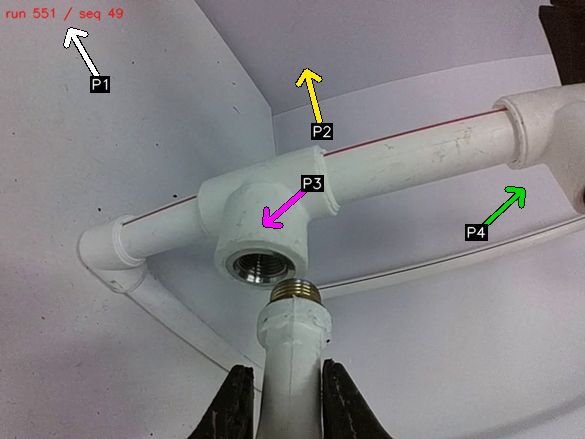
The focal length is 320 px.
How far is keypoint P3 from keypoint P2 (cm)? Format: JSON {"estimate_cm": 64.1}
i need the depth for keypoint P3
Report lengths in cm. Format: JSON {"estimate_cm": 12.2}
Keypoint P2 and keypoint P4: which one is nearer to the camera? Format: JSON {"estimate": "keypoint P4"}
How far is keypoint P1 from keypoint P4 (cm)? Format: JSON {"estimate_cm": 76.2}
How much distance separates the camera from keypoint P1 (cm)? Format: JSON {"estimate_cm": 19.5}
